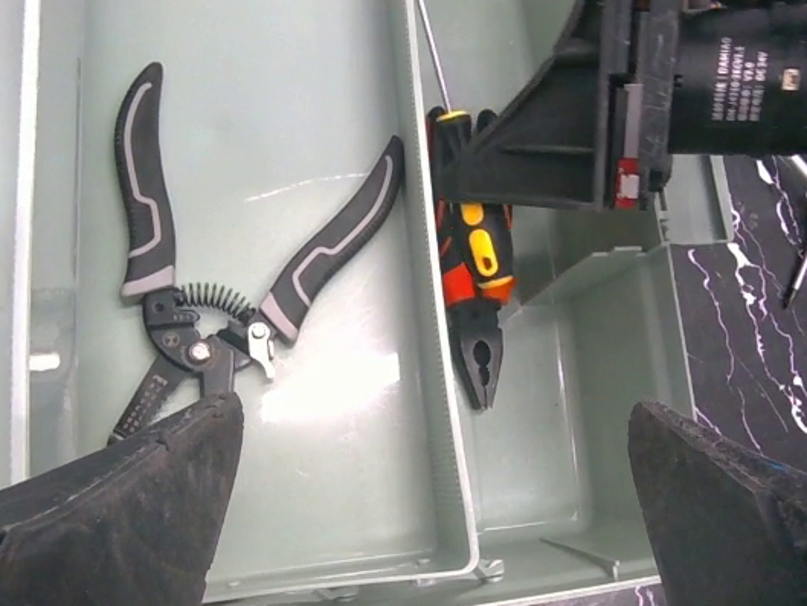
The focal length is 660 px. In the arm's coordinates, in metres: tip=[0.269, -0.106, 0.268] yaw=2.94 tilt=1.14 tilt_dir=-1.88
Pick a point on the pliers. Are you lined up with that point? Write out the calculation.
Pliers: at (214, 356)
Spot straight below the gripper: (360, 452)
Offset right in the image ~ -0.058 m
Offset up in the image ~ 0.035 m
Image right, in the arm's axes = (cos(yaw), sin(yaw)) = (cos(2.94), sin(2.94)) = (-0.980, 0.200)
Image up, in the arm's axes = (-sin(yaw), cos(yaw)) = (-0.200, -0.980)
Move = offset right * image right + offset up * image up = -0.058 * (-0.980, 0.200) + 0.035 * (-0.200, -0.980) = (0.050, -0.046) m
New position = tip + move = (0.269, -0.106) + (0.050, -0.046) = (0.319, -0.152) m
Distance to move = sqrt(0.050**2 + (-0.046)**2) = 0.068 m
Lined up (within 0.02 m)? 0.068 >= 0.02, so no
